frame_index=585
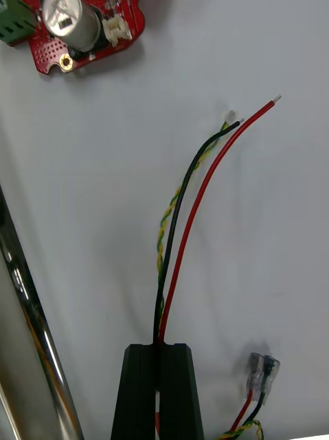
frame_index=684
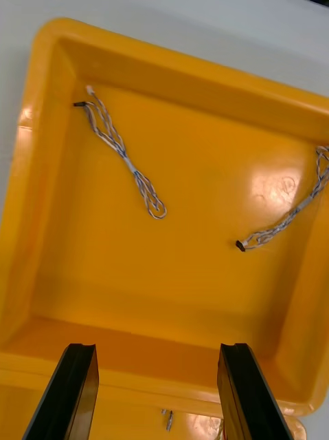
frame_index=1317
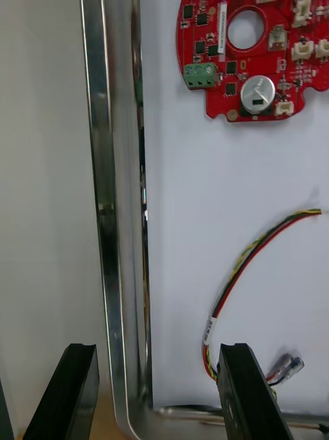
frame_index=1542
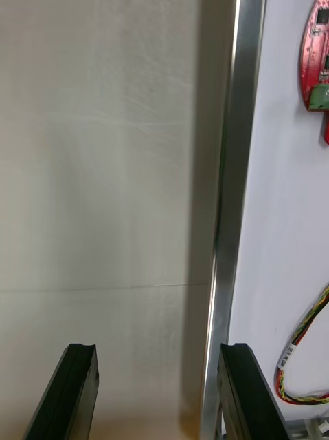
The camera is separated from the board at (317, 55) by 13.0 centimeters.
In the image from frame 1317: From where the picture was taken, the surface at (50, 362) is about 21.7 centimeters away.
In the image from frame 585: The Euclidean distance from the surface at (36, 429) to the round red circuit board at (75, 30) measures 17.8 centimeters.
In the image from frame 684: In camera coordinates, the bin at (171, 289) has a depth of 31.5 centimeters.
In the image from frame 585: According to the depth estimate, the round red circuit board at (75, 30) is 9.4 centimeters from the camera.
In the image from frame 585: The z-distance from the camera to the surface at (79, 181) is 12.7 centimeters.
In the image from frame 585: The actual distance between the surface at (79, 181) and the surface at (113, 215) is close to 2.3 centimeters.
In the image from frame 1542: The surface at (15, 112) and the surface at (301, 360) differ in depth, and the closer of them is the surface at (15, 112).
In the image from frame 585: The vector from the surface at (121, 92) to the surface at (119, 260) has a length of 7.7 centimeters.
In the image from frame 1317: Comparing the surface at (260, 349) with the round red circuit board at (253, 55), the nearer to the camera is the round red circuit board at (253, 55).
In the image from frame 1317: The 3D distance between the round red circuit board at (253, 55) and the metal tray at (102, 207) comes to 11.2 centimeters.
